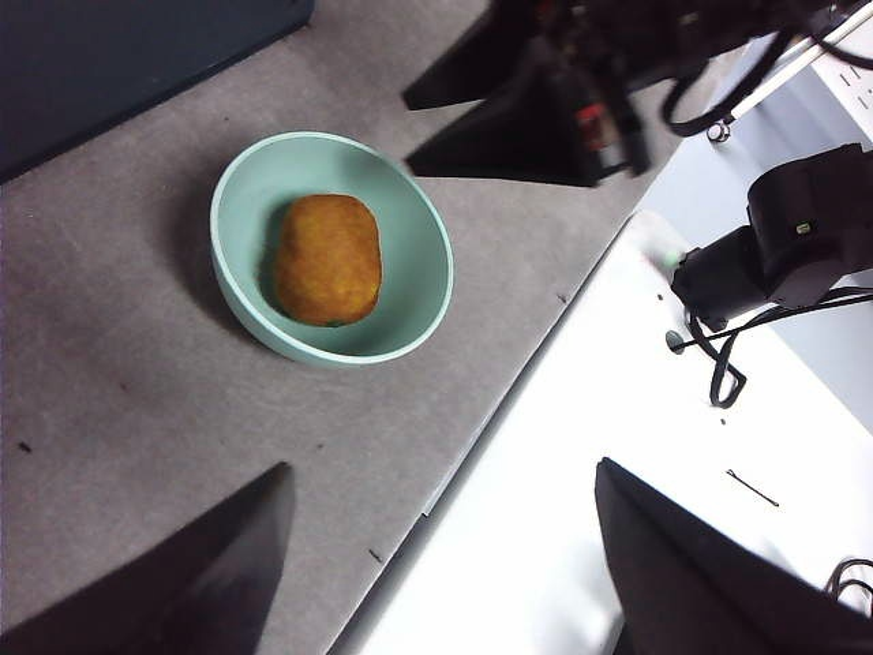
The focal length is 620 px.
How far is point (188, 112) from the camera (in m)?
0.340
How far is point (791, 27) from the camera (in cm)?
24.6
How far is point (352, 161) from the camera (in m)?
0.327
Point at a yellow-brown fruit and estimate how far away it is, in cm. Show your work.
Position in the image: (329, 258)
Edge pixels: (328, 194), (328, 325)
Span in the image = 325 - 194 = 131 px
Physical span ≈ 6.7 cm
Distance from the camera = focal length · physical span / span in the image = 620 · 6.7 / 131 = 31.7 cm
